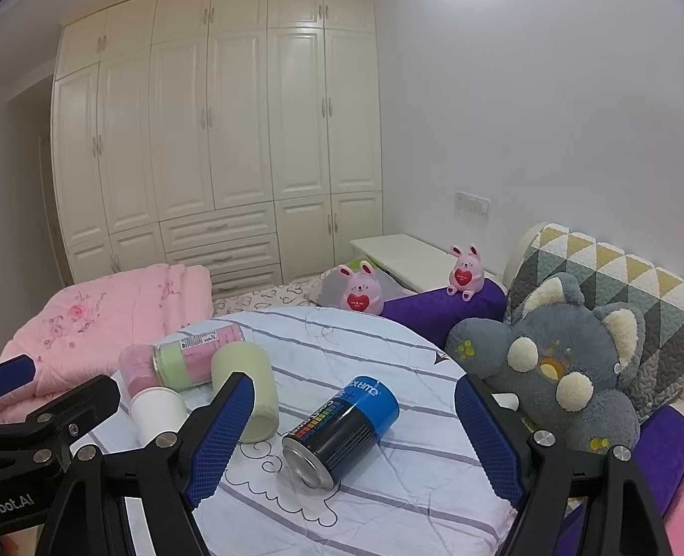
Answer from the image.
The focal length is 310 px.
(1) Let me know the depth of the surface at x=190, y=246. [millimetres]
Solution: 1848mm.
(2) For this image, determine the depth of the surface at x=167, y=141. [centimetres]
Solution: 157.0cm.
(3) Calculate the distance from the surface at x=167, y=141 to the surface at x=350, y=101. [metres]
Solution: 1.236m.
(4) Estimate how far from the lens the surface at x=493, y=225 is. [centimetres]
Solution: 122.6cm.
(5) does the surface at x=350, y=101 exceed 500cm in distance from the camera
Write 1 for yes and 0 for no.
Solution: 0
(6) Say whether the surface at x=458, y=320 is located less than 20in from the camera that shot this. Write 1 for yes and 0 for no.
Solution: 0
